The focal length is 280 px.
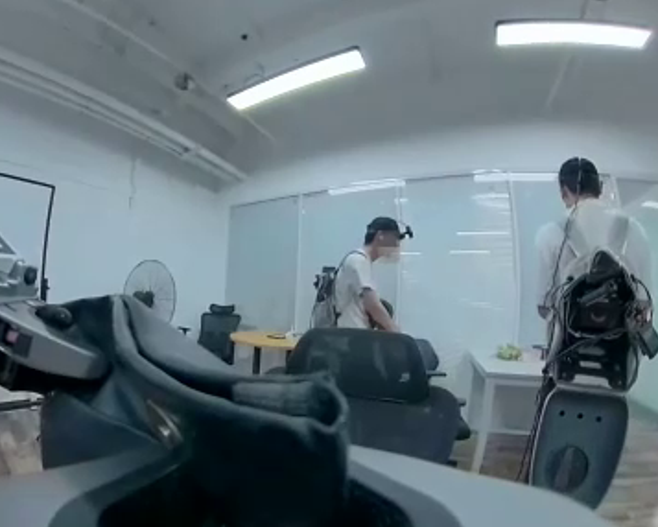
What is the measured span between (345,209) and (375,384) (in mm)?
2627

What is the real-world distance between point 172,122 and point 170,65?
68.8 cm

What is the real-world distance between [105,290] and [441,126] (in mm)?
3922

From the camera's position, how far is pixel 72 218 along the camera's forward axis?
191.9 cm

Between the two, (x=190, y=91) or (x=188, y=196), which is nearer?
(x=190, y=91)

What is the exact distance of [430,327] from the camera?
266.6 centimetres

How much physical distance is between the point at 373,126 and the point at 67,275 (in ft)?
11.89

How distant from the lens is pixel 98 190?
2.18m

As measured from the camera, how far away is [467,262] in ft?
8.70

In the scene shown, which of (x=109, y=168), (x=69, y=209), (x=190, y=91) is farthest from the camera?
(x=190, y=91)

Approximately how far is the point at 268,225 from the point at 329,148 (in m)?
1.22

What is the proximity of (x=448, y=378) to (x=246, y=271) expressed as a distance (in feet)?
8.66

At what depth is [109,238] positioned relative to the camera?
89.57 inches

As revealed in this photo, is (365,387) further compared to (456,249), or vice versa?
(456,249)

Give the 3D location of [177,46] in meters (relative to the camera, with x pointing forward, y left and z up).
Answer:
(2.357, 1.490, 2.459)

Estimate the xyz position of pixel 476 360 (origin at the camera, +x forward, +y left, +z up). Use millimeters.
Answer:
(1979, -1127, -688)

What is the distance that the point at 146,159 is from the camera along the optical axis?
107.82 inches

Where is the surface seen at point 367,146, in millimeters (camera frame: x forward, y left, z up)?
(3165, -473, 1333)

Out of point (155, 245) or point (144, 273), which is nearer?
point (144, 273)

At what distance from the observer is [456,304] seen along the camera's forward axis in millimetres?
2622

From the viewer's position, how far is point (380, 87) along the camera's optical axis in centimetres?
317.2

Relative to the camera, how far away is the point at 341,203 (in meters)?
3.18

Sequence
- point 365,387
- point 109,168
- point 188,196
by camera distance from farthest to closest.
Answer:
point 188,196 → point 109,168 → point 365,387
